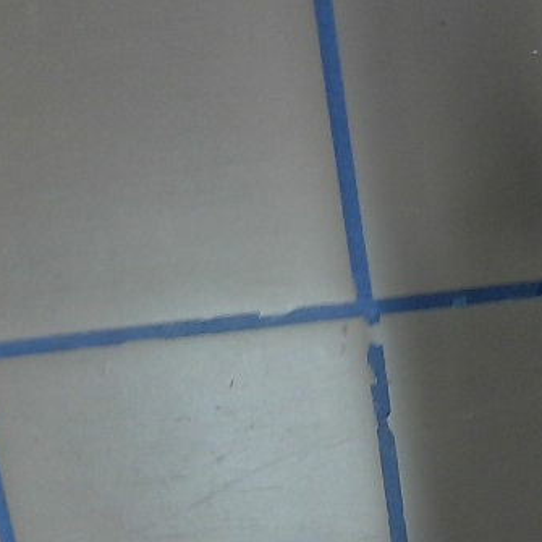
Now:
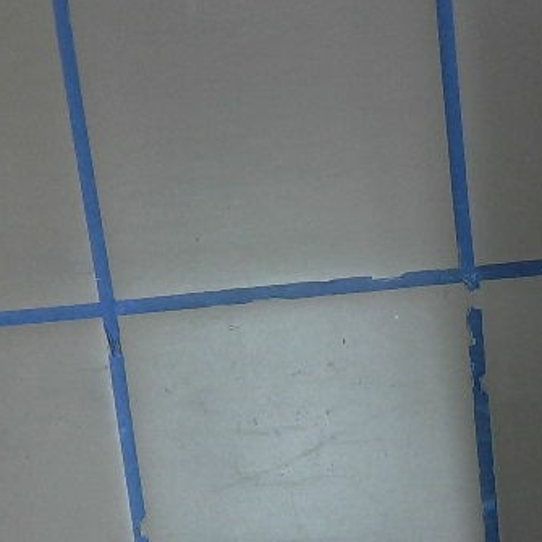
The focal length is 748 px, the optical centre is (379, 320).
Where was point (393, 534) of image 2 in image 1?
out of view
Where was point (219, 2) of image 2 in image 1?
[66, 0]
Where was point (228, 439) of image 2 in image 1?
[110, 492]
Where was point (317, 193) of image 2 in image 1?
[193, 220]
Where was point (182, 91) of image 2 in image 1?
[29, 105]
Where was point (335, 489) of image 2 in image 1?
out of view
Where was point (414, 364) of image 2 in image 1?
[312, 407]
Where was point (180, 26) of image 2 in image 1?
[22, 29]
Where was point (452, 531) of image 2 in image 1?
out of view
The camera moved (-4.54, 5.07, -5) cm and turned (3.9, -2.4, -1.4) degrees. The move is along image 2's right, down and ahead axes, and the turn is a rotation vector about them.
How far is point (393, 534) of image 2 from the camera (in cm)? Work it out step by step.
Same point in image 1: out of view, so can't triangulate
Depth ≈ 50.0 cm
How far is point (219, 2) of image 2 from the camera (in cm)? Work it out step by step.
Same point in image 1: (66, 0)
Lens distortion: small
With the camera's turn undone = (66, 0) rotated by (-3.9, 2.4, 1.4) degrees = (117, 56)
Parallax in x = 117 - 219 = -102 px
Pixels from centre = 117 - 379 = -262 px
Depth = (focal length × move right - pixels from centre × move ahead) / parallax = (748 × (-4.54) - (-262) × (-5)) / (-102) = (-3395.92 - 1310) / (-102) = -4705.92 / (-102) = 46.1 cm
